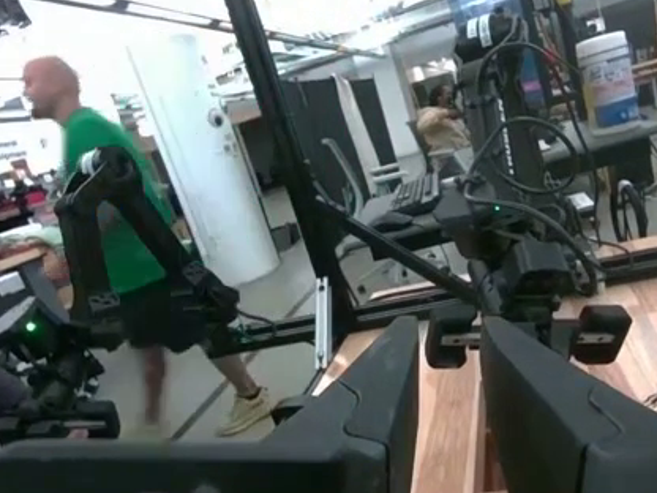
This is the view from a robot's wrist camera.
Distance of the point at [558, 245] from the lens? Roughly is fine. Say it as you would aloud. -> Four hundred forty millimetres.
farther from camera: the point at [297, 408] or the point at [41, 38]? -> The point at [41, 38].
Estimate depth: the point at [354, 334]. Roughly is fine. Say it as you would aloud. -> Eight hundred sixty-one millimetres.
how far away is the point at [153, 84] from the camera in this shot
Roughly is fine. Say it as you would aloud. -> Three thousand nine hundred eleven millimetres.
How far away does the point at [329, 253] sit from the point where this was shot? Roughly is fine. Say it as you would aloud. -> Eight hundred forty-two millimetres.
